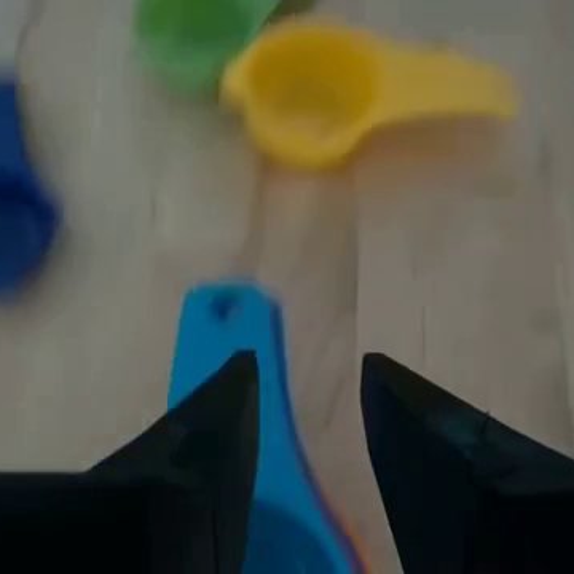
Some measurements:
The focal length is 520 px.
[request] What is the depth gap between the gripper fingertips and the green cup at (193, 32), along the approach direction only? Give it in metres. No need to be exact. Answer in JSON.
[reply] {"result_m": 0.19}
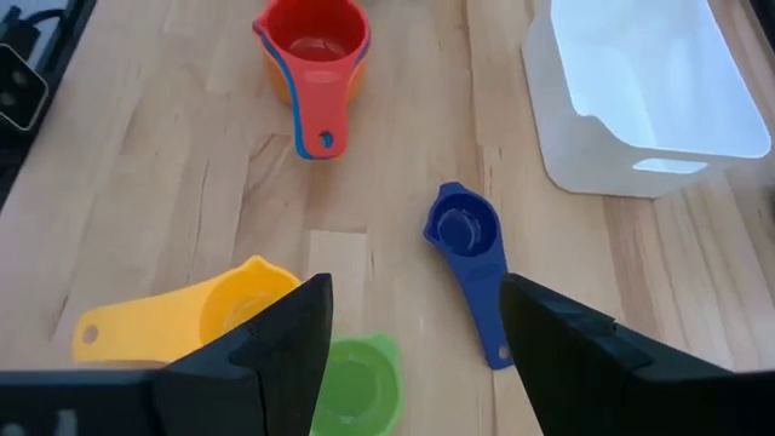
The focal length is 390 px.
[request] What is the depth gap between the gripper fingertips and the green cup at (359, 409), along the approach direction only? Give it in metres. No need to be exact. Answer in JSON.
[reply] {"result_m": 0.08}
